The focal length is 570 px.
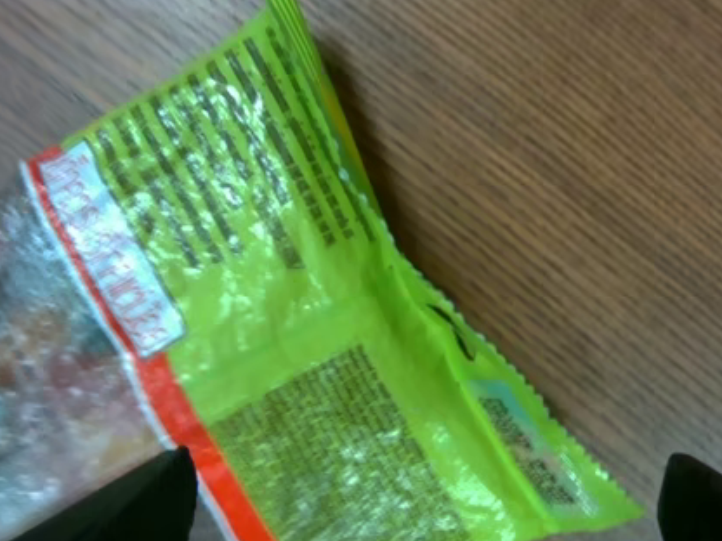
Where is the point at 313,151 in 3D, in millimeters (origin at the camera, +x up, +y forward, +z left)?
(25, 123, 10)

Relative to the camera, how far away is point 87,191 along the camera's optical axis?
0.13 metres

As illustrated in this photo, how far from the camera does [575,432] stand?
0.14 meters

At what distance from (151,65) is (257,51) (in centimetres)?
3.7

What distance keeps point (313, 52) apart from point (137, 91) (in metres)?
0.05

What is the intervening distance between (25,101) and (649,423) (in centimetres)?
18.0

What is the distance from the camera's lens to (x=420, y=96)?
0.454ft

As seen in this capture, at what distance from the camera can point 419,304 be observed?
127mm

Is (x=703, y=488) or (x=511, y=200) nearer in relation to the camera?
(x=703, y=488)

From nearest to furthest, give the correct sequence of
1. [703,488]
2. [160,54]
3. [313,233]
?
[703,488], [313,233], [160,54]

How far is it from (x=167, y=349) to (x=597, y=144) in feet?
0.37

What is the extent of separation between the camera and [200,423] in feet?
0.43

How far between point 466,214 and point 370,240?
30 mm

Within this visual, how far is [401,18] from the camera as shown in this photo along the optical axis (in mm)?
137

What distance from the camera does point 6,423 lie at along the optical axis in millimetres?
161

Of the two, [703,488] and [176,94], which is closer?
[703,488]

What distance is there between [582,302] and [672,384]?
3.3 centimetres

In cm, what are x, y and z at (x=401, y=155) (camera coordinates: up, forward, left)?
(2.9, 14.0, -1.0)

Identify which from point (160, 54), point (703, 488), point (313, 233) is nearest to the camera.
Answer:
point (703, 488)

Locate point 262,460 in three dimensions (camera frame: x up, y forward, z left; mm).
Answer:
(-43, 131, 22)

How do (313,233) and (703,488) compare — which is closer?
(703,488)

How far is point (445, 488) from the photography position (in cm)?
13.1

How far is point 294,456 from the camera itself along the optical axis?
131 mm
